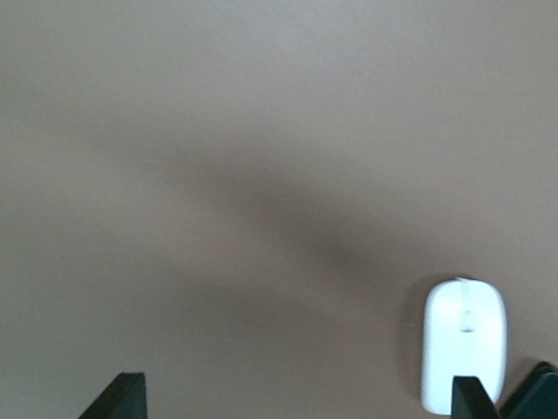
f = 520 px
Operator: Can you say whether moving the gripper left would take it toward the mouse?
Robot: no
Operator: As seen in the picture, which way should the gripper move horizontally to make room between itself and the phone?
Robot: left
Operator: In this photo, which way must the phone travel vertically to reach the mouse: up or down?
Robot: up
